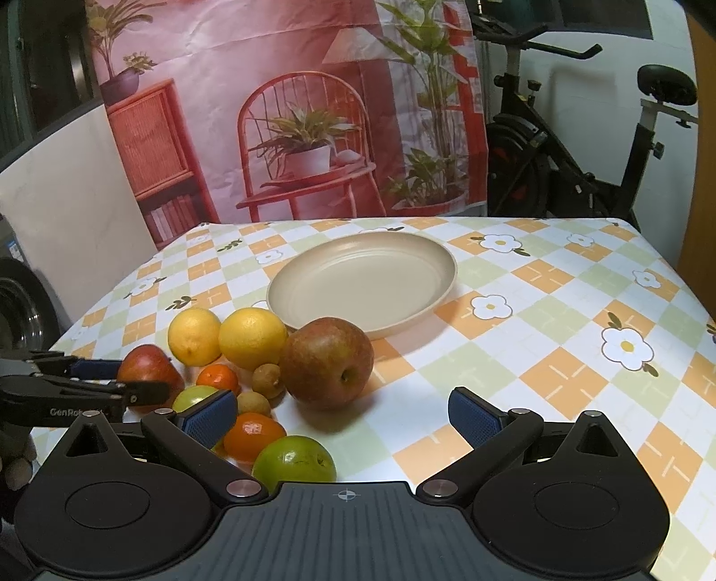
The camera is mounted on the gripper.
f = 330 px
The point at 329,194 to the point at 336,243, how far? Answer in cm. Leave out the unit.
67.1
Please compare the point at 364,370 and the point at 215,413 and say which is nearer to the camera.
point at 215,413
Could you estimate how far the point at 329,194 is from the camera? Answer in cm. Leave out the unit.
102.2
Let me know the depth of the point at 336,243. Answer in cm. Leave out the unit.
41.8
Of the point at 540,325 and the point at 561,203, which is a longer way from the camera?
point at 561,203
From the camera, how far is the point at 462,36? Answer in cm. Leave out the unit.
84.7
